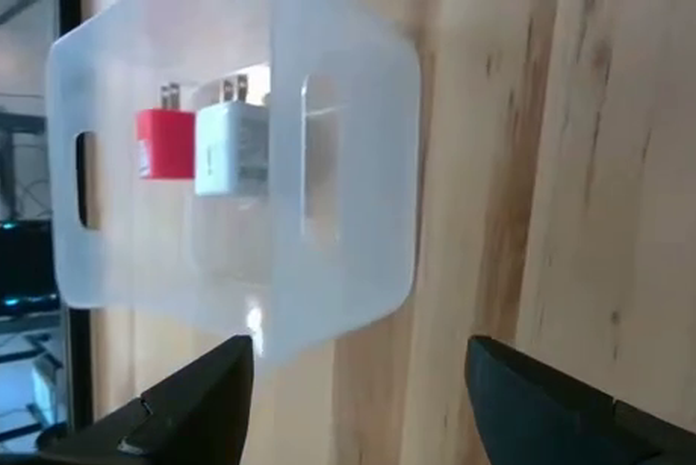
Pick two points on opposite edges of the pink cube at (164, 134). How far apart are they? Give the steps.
Physical size ≈ 3.9 cm
Edge pixels: (164, 109), (164, 179)
Size in pixels = 179 − 109 = 70 px
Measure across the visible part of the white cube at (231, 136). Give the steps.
Physical size ≈ 4.5 cm
Edge pixels: (231, 100), (231, 196)
Size in pixels = 196 − 100 = 96 px
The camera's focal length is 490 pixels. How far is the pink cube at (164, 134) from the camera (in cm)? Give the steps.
Depth = focal length × physical size / size in pixels = 490 × 3.9 / 70 = 27.3 cm
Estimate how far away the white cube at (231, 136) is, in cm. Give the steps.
Depth = focal length × physical size / size in pixels = 490 × 4.5 / 96 = 23.0 cm
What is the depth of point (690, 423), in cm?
14.0
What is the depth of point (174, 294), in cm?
32.1
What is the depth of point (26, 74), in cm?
294.8
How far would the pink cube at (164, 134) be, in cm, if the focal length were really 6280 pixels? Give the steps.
Depth = focal length × physical size / size in pixels = 6280 × 3.9 / 70 = 349.9 cm
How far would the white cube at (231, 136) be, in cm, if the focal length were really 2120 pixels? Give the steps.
Depth = focal length × physical size / size in pixels = 2120 × 4.5 / 96 = 99.4 cm
